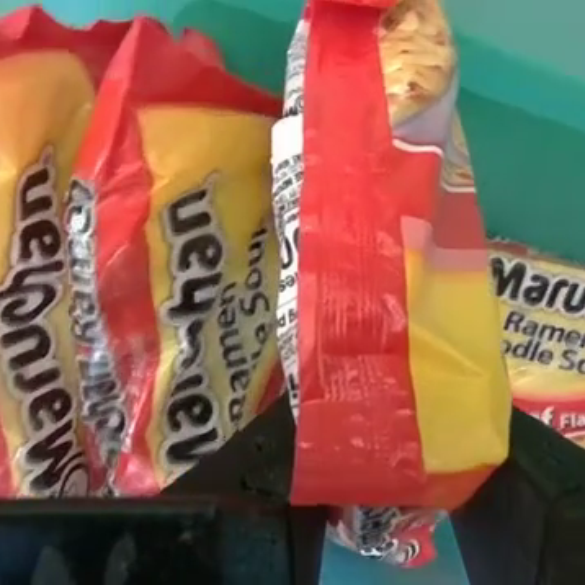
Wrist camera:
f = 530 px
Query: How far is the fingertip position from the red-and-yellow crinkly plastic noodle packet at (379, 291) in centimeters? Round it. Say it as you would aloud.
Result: Five centimetres.
